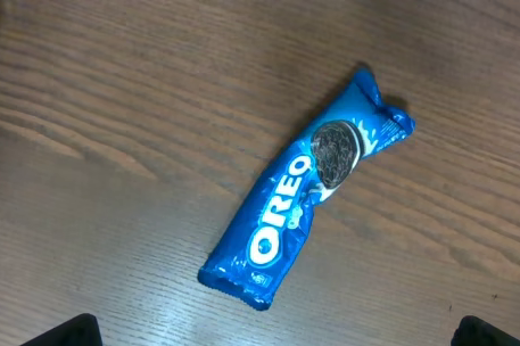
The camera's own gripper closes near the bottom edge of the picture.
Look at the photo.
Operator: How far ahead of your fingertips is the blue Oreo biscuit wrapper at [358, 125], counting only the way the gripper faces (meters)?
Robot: 0.189 m
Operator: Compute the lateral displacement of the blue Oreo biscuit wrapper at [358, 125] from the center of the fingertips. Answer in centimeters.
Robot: 5.9 cm to the right
